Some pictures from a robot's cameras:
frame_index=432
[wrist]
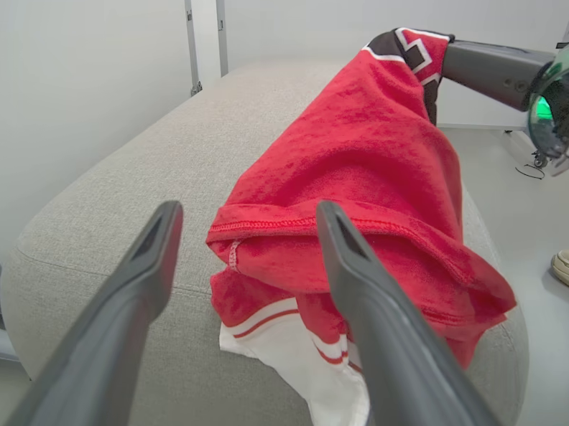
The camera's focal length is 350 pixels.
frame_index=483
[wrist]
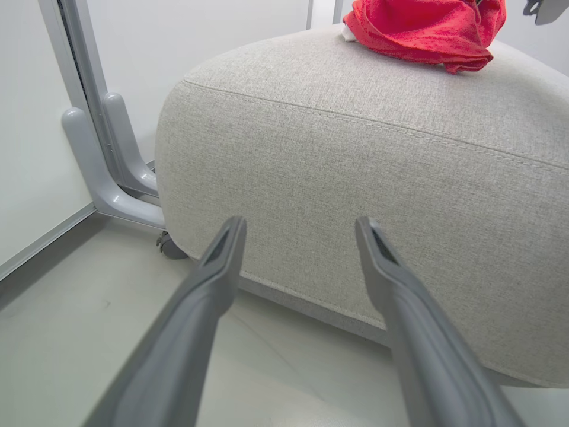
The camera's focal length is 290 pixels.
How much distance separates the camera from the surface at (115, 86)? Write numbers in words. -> Fifty-two centimetres.
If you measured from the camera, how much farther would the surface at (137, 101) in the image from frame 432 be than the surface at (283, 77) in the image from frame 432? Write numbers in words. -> Nineteen centimetres.
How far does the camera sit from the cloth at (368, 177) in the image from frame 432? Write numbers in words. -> Nineteen centimetres.
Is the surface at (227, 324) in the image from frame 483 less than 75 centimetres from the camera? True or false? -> True.
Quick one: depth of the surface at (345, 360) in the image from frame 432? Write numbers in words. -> Twenty centimetres.
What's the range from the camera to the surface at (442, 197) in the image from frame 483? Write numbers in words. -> Twenty-two centimetres.
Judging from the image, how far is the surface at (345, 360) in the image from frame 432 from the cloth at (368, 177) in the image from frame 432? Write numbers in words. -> Ten centimetres.
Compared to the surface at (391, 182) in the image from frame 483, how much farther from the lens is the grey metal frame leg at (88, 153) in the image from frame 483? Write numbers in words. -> Twenty-six centimetres.
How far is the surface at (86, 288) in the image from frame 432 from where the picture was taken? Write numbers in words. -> Thirty-three centimetres.
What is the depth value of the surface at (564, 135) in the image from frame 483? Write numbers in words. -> Twenty centimetres.
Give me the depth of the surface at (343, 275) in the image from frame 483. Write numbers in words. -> Thirty centimetres.
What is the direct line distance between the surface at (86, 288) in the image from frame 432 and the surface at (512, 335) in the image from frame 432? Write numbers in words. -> Thirty-eight centimetres.
